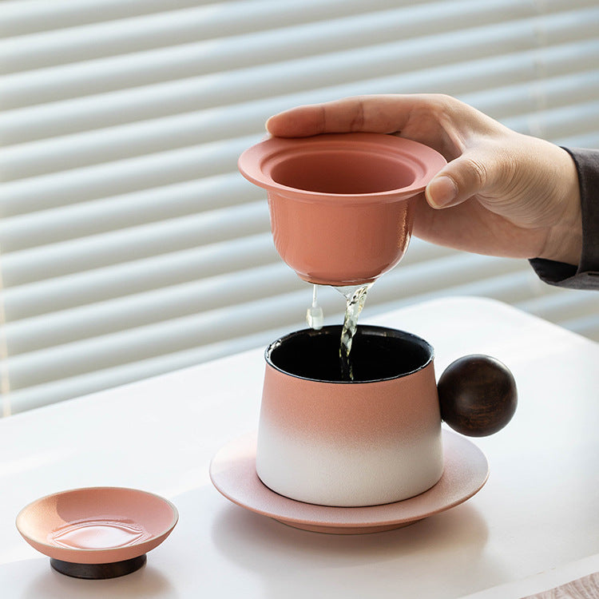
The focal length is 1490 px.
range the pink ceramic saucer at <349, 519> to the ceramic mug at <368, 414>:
5.4 centimeters
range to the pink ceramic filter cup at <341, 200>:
73.3 centimeters
